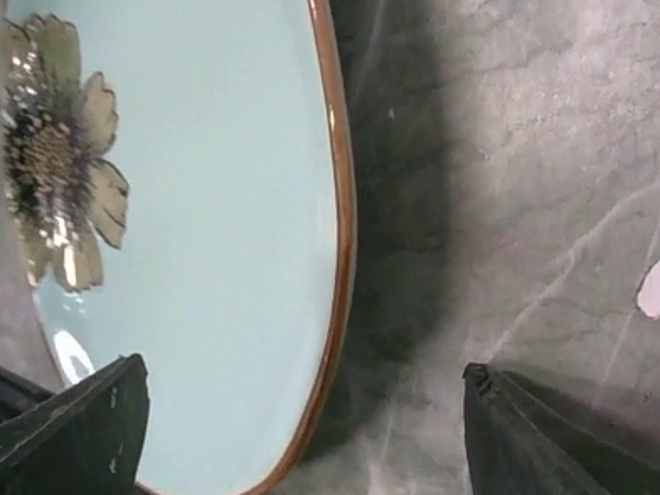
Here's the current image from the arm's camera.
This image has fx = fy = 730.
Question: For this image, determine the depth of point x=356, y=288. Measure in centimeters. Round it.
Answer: 18cm

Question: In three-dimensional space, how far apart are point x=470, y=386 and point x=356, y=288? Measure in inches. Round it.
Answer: 2in

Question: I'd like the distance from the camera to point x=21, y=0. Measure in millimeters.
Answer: 260mm

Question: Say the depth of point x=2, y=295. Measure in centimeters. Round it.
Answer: 40cm

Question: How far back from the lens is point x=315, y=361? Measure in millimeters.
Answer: 160mm

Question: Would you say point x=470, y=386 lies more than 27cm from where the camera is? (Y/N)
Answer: N

